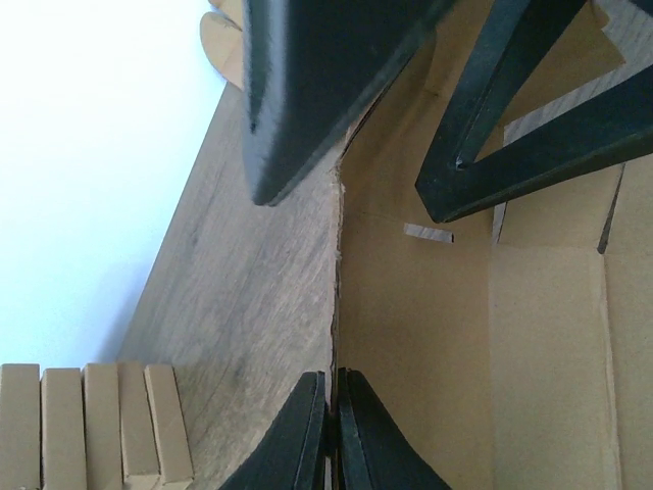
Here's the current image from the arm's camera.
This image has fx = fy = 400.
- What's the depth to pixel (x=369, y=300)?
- It's 137 mm away.
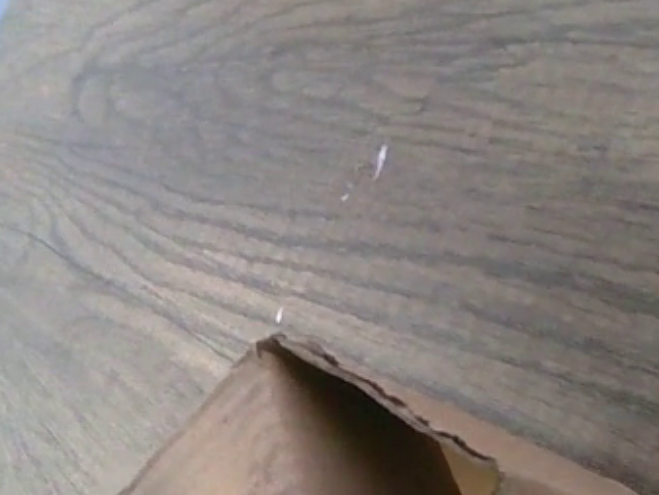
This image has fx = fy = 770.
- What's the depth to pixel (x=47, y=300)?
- It's 411 mm away.
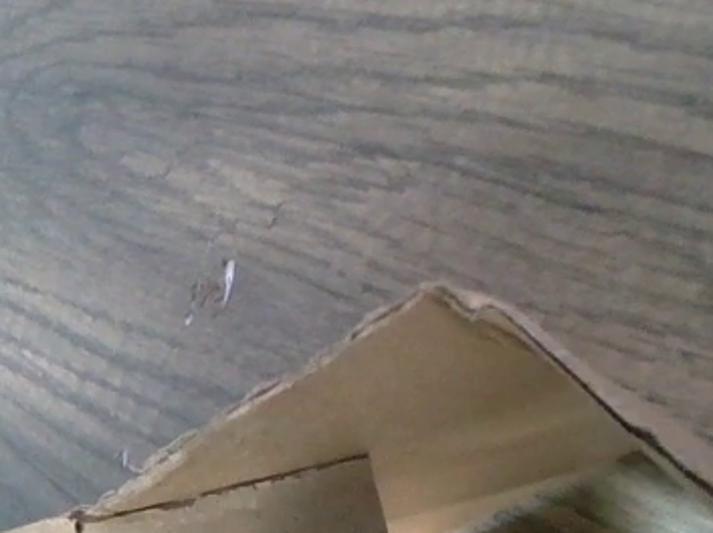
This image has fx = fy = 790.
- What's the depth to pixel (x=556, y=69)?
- It's 168 mm away.
